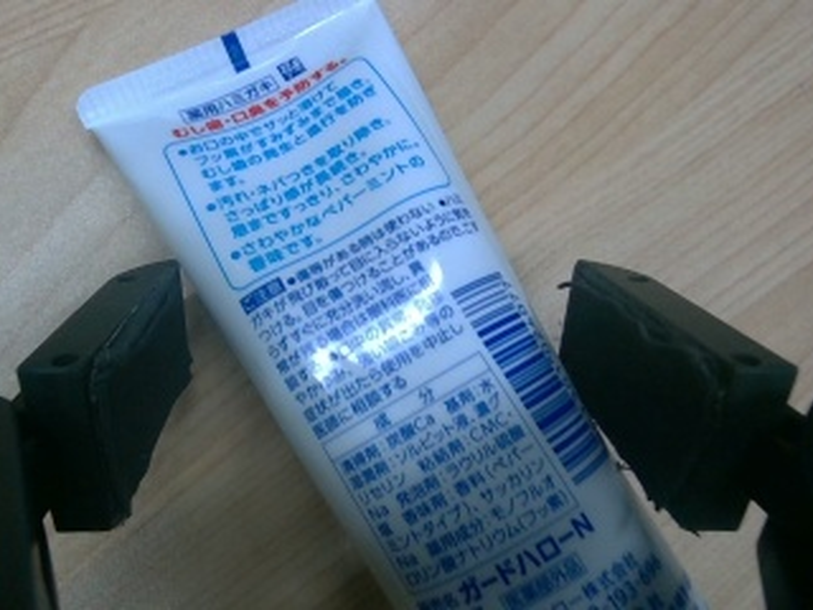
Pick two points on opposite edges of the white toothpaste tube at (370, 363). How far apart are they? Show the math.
Actual size ≈ 4.4 cm
Endpoints: (275, 415), (516, 284)
Apparent size = √((516 − 275)² + (415 − 284)²) = 274 px
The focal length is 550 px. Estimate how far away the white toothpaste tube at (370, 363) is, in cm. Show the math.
Distance from the camera = focal length × actual size ÷ apparent size = 550 × 4.4 ÷ 274 = 8.8 cm
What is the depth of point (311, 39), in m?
0.109
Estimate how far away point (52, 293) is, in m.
0.103
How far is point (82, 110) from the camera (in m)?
0.103
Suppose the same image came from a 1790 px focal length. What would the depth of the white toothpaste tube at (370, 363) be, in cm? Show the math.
Distance from the camera = focal length × actual size ÷ apparent size = 1790 × 4.4 ÷ 274 = 28.7 cm
